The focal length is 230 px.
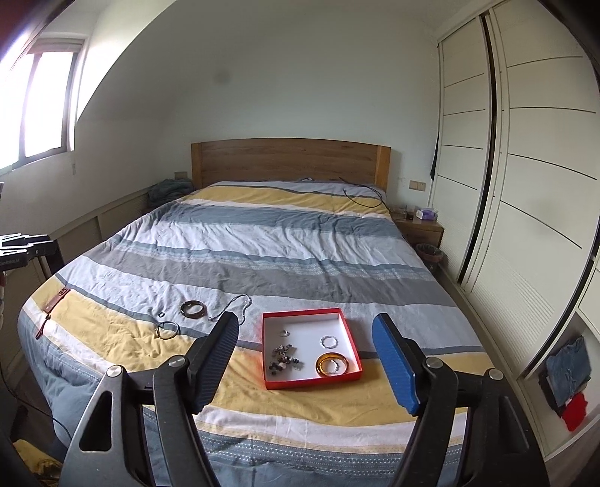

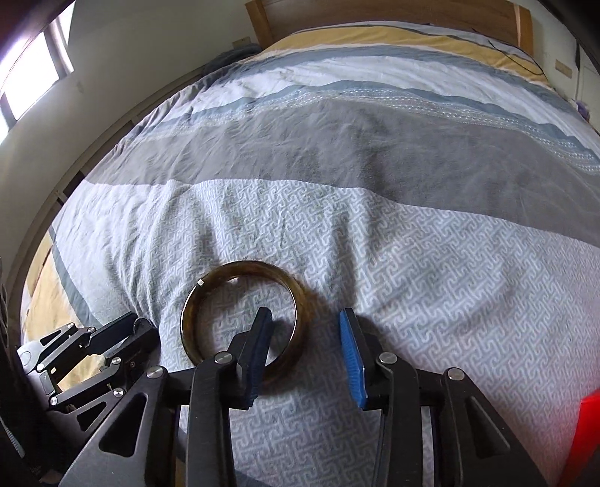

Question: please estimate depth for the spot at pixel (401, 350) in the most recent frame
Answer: The distance between the camera and the spot at pixel (401, 350) in the most recent frame comes out to 0.09 meters.

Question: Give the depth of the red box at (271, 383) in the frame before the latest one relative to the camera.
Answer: The z-distance from the camera to the red box at (271, 383) in the frame before the latest one is 0.40 meters.

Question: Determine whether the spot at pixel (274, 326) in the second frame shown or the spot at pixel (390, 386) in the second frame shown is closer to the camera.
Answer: Of the spot at pixel (274, 326) in the second frame shown and the spot at pixel (390, 386) in the second frame shown, nearest the camera position is the spot at pixel (390, 386) in the second frame shown.

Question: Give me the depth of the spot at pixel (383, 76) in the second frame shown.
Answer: The camera is separated from the spot at pixel (383, 76) in the second frame shown by 0.29 meters.

